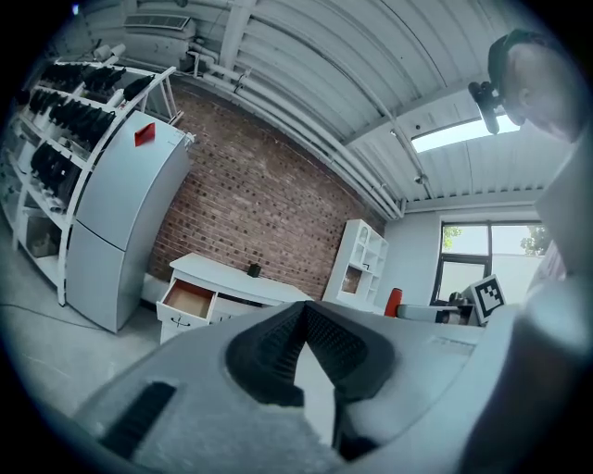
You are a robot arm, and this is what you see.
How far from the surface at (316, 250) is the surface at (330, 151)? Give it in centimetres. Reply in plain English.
Straight-line distance, the surface at (330, 151) to the surface at (316, 250): 136 centimetres.
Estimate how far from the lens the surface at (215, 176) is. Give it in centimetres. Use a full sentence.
Seen from the camera, the surface at (215, 176) lies at a depth of 129 centimetres.
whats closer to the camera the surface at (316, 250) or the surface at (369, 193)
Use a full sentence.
Looking at the surface at (316, 250) and the surface at (369, 193), the camera sits closer to the surface at (316, 250).
